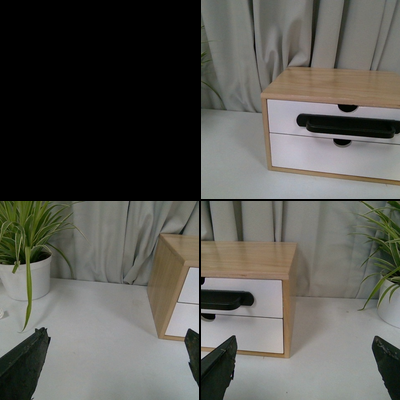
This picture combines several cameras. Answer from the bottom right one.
Compare the depth of pixel (215, 354) and the drawer seen at (265, 296). Which is farther? Reply in plain English. -> The drawer seen at (265, 296) is the more distant one.
Is the gap between the camera and pixel (210, 299) smaller than 100 millimeters? -> no
Length of the straight line joining pixel (394, 301) and pixel (320, 257)? Reply in plain English. -> Approximately 252 millimeters.
In three-dimensional space, how far apart are the drawer seen at (265, 296) and pixel (230, 325)? Reply in plain English. -> Best guess: 109 millimeters.
Would pixel (266, 246) be more than 720 millimeters from the camera in this shot? -> no
For this image, determine the depth of pixel (320, 257). Reply in plain English. -> 548 millimeters, roughly.
Find the distance between pixel (317, 372) and the camera. Reply in plain English. -> About 354 millimeters from the camera.
If you measured straight from pixel (266, 246) to pixel (215, 354) with a ruler, what would you get? Reply in plain English. -> Just about 413 millimeters.
